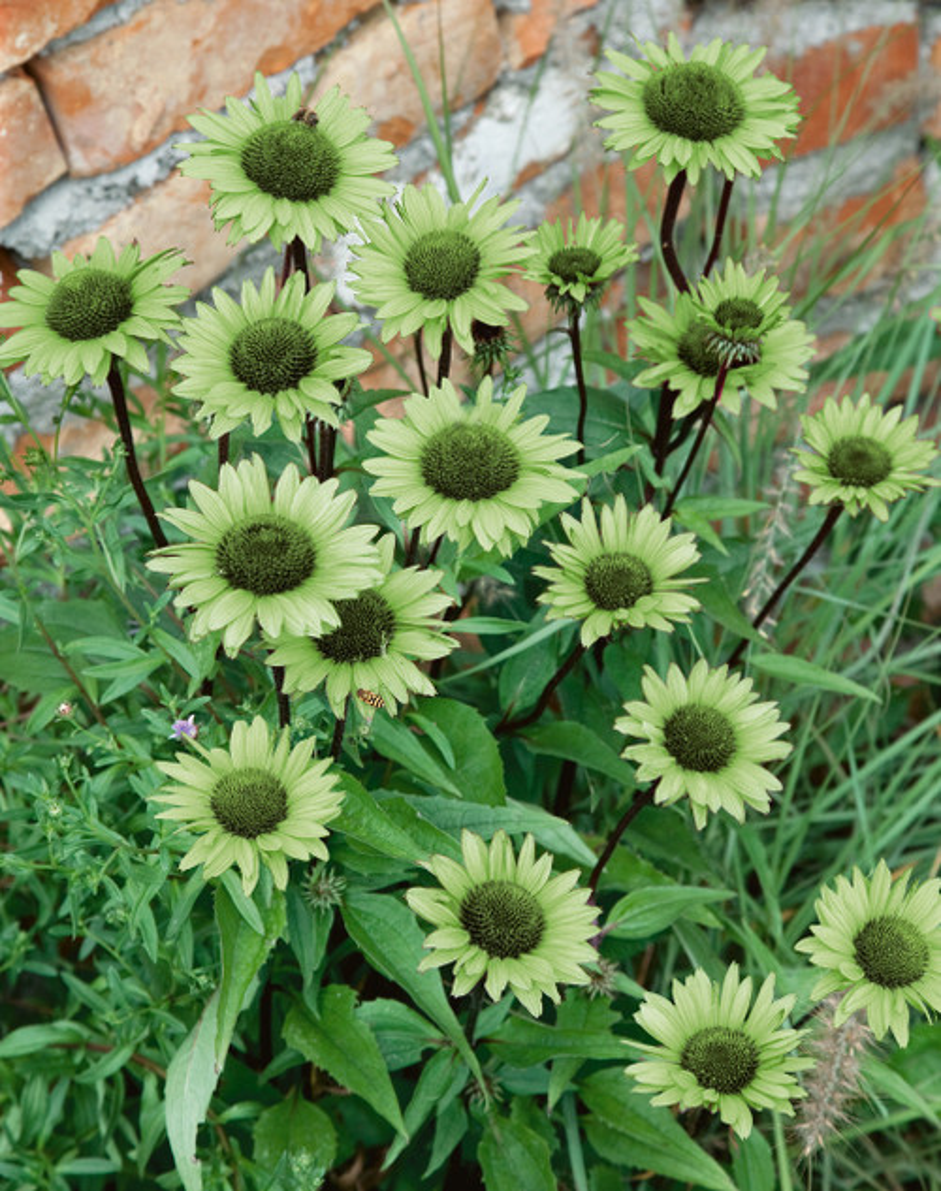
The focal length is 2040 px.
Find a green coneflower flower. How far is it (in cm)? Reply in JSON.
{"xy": [266, 554], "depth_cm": 85.0}
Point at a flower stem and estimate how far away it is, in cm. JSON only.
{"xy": [130, 452], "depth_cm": 93.8}
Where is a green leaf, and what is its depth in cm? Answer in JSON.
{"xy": [403, 958], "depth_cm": 93.9}
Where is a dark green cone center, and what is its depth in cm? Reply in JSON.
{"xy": [290, 160], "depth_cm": 91.3}
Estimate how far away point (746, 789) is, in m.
0.91
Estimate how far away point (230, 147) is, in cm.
92.8
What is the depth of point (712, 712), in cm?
94.4
